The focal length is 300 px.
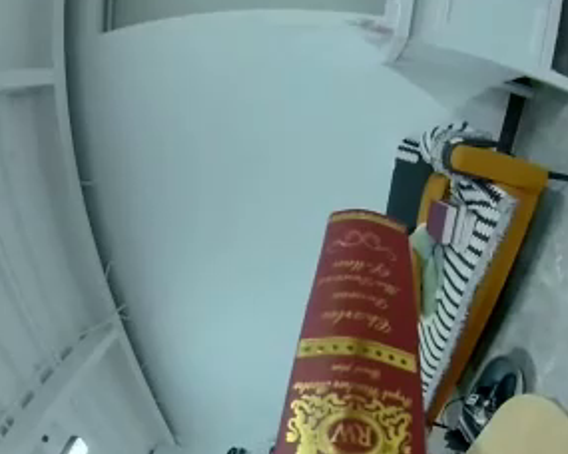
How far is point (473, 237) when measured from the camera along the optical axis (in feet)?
3.472

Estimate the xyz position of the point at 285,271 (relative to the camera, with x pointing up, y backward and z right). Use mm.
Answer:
(-302, -2069, 9)

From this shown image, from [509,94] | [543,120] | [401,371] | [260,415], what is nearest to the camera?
[401,371]

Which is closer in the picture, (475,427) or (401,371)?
(401,371)

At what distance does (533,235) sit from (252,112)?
5.244 ft

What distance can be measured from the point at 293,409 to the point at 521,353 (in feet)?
4.854

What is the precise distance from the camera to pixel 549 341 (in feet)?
2.752

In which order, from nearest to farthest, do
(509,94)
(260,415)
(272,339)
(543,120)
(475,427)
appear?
1. (475,427)
2. (543,120)
3. (509,94)
4. (272,339)
5. (260,415)

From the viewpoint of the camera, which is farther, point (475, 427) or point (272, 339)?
point (272, 339)

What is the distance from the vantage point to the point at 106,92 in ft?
6.279

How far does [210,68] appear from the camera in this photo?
1740 mm

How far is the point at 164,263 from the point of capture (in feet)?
7.493

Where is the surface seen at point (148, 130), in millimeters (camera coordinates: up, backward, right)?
(629, -1943, -849)

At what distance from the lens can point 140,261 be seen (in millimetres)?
2330

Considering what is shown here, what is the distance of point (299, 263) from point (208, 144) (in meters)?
0.937

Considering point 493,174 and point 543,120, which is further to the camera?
point 543,120

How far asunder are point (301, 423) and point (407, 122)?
1759mm

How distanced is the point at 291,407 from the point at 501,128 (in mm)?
1923

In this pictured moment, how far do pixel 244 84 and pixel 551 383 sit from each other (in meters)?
2.070

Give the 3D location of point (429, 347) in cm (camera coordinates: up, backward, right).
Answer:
(-58.7, -131.1, 73.2)

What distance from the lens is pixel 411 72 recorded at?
4.903 ft

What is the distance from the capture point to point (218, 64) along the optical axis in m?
1.723

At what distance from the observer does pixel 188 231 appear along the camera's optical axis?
2.138m
